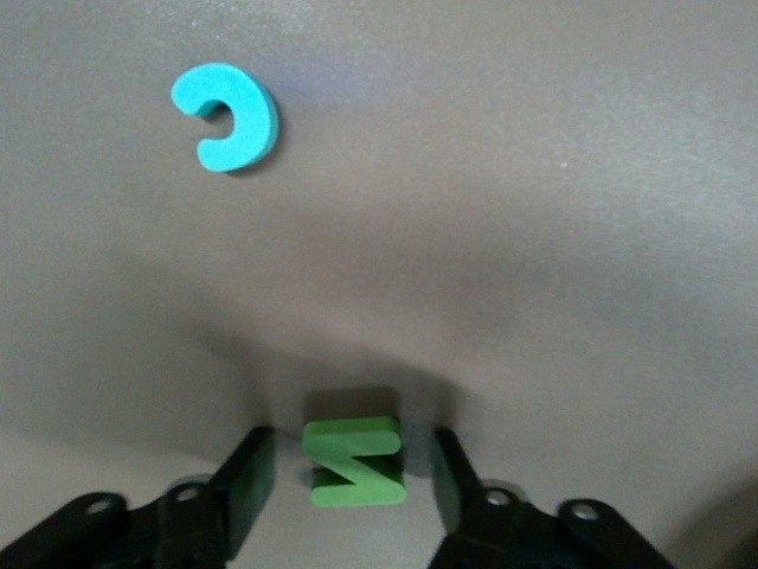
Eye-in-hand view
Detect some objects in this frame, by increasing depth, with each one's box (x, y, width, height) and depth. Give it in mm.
1. blue foam letter: [172, 63, 106, 109]; 108 mm
2. green foam letter: [302, 417, 104, 90]; 145 mm

